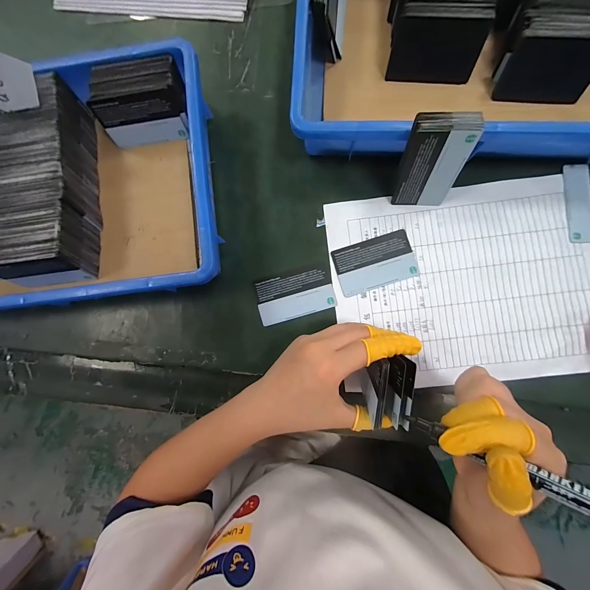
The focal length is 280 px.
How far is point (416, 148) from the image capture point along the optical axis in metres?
0.245

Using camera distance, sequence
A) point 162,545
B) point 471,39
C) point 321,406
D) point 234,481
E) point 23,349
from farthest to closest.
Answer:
point 234,481 > point 23,349 > point 471,39 > point 162,545 > point 321,406

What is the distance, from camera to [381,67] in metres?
0.314

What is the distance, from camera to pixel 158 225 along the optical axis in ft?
1.010

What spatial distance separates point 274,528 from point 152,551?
110mm

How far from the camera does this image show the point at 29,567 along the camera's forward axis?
0.928m

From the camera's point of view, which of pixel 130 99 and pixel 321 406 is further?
pixel 130 99

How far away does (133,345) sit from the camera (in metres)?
0.309

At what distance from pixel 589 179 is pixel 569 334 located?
0.549 feet

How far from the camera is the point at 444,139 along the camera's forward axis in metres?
0.236

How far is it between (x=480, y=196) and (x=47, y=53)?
591 mm

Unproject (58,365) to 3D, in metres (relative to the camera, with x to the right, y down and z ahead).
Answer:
(-0.276, 0.082, 0.320)

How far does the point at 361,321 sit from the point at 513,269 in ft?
0.553

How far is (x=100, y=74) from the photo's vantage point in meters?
0.274

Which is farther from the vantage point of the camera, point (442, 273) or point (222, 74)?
point (222, 74)

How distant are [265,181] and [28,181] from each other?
22.9 centimetres

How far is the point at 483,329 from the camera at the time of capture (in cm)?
29.0

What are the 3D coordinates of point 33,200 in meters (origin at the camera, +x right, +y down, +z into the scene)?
(-0.250, -0.090, 0.263)

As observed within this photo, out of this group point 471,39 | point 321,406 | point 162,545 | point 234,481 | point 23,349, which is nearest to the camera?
point 321,406

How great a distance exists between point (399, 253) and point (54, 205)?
34.7 cm

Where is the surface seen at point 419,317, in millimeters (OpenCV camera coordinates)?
(133, 24, 294)

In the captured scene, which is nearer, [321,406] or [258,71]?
[321,406]

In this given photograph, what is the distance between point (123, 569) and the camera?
23.1cm
